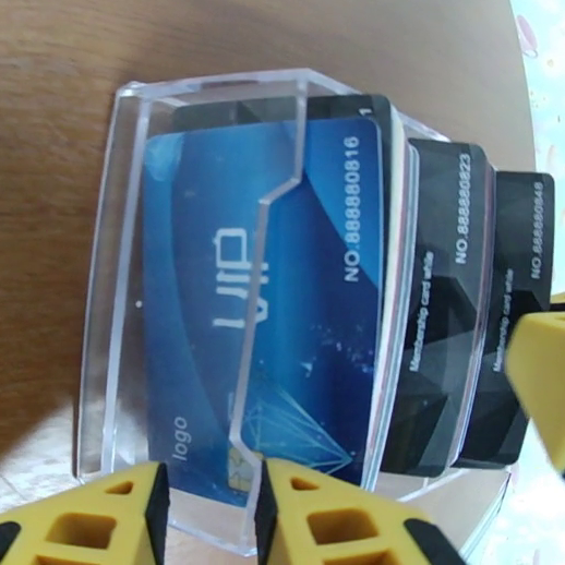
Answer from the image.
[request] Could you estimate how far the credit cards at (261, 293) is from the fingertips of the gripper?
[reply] 4.0 cm.
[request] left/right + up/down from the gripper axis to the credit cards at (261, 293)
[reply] Right: 0.6 cm, then up: 3.8 cm.
